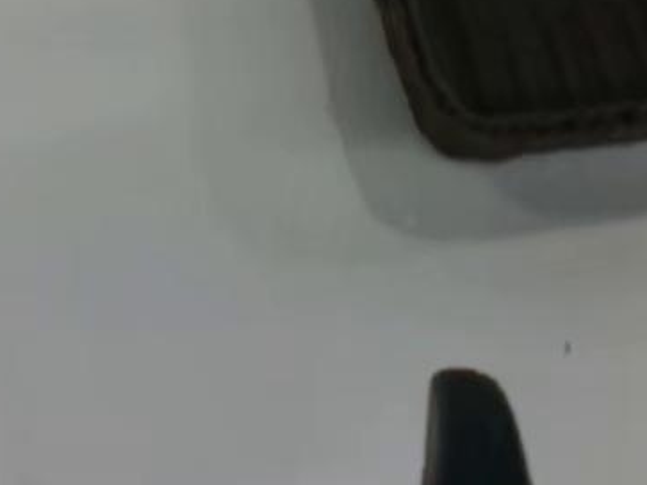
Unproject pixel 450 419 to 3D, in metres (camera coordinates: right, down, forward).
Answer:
(0.013, 0.018, 0.113)

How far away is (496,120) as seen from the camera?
0.428 m

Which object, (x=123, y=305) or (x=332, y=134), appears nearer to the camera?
(x=123, y=305)

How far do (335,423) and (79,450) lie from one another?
0.364 ft

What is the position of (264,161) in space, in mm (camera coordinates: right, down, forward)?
(-28, -39, 526)

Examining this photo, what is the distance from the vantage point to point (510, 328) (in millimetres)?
503

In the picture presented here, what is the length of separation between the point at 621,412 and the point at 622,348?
30 millimetres

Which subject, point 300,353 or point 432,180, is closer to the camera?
point 300,353

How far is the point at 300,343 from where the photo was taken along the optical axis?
1.618 ft

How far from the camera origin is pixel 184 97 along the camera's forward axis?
0.536 meters

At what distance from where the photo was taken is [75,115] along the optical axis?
52.7cm

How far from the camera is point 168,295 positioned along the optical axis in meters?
0.497

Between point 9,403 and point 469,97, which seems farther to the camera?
point 469,97

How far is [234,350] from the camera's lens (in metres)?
0.489

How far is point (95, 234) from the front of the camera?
1.657 ft

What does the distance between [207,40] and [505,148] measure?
0.615 ft

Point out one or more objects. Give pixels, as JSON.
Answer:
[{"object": "black basket", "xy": [533, 100]}]

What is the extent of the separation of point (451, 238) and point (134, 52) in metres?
0.183
